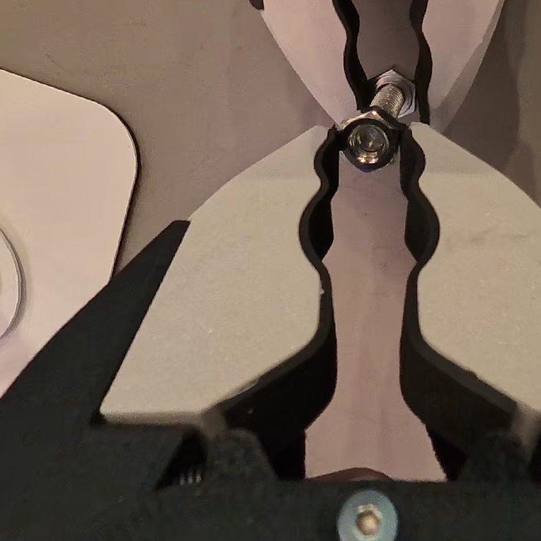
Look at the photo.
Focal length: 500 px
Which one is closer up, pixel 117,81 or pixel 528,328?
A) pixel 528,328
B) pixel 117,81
A
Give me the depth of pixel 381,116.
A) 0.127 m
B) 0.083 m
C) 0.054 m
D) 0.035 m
A
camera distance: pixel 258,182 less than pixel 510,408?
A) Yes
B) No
B
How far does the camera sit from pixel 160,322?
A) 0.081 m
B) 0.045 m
A
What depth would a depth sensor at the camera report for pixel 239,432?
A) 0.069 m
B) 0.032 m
A
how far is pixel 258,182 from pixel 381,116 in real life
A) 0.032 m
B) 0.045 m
B
